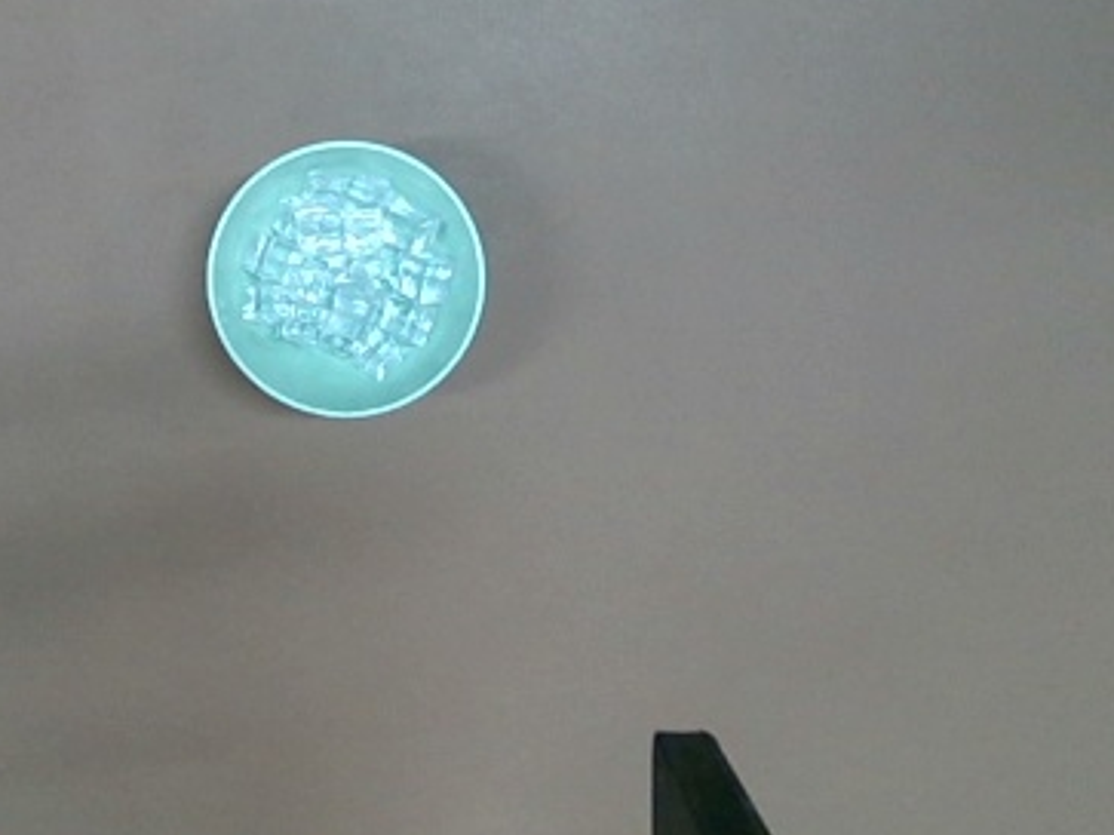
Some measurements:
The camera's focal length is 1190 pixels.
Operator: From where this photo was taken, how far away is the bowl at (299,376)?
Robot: 59.8 cm
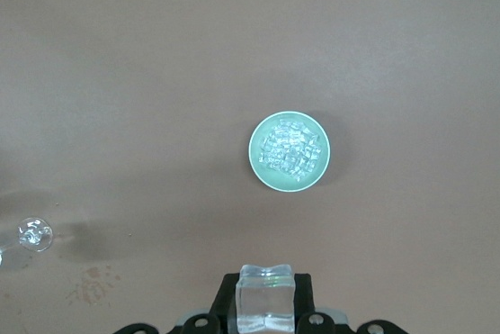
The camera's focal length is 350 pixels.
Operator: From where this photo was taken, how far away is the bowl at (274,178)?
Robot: 60.0 cm
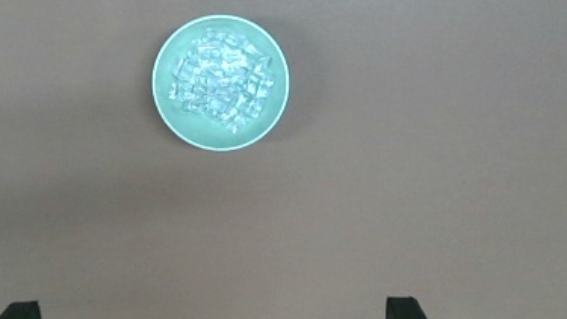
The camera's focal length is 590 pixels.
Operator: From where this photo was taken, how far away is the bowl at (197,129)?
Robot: 59.8 cm
